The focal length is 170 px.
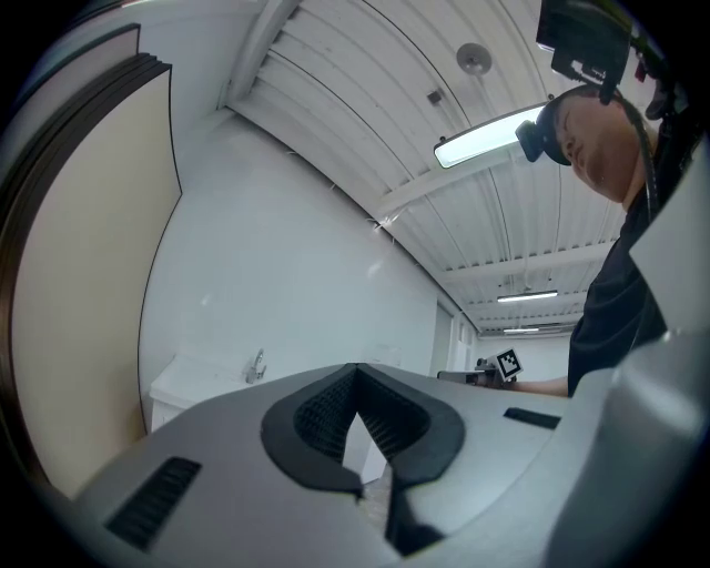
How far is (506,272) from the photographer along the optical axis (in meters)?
2.216

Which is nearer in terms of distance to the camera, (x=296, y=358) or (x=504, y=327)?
(x=296, y=358)

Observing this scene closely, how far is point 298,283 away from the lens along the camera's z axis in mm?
1376

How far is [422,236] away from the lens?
239.2cm

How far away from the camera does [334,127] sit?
1256 millimetres

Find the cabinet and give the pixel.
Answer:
[190,382]

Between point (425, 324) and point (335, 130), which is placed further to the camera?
point (425, 324)

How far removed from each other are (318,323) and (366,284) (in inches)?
28.87

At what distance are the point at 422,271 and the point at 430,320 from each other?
3.009ft

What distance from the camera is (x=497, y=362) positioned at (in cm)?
31.8

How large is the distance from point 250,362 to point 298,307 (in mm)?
562

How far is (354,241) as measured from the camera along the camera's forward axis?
1.884m

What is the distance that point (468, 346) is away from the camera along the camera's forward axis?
4697 mm

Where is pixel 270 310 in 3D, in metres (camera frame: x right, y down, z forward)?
(-0.646, 0.206, 1.185)

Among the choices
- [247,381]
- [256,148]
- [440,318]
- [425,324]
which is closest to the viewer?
[247,381]

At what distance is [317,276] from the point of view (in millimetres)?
1507

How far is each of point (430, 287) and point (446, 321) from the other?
1498mm

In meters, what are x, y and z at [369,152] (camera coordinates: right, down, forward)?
(0.147, -1.321, 1.443)
